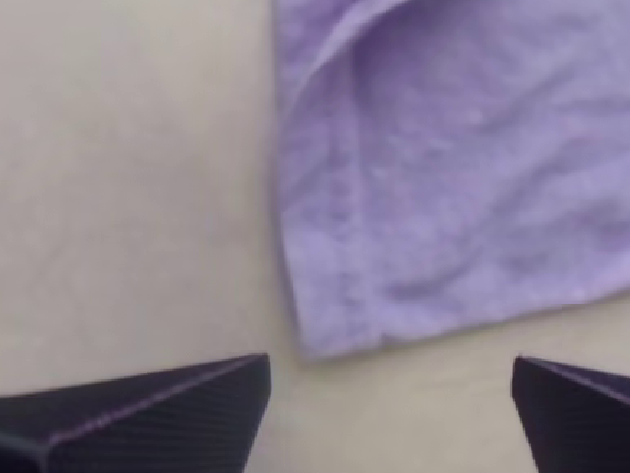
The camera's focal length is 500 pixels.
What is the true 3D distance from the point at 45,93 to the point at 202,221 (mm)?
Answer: 56
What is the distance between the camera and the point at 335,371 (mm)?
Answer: 144
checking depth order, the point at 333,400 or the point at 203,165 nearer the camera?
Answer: point at 203,165
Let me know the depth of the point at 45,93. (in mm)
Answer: 115
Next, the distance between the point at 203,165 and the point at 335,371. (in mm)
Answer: 70
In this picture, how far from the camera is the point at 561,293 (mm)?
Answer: 146
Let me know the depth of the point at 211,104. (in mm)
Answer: 121
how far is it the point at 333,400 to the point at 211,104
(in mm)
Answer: 92
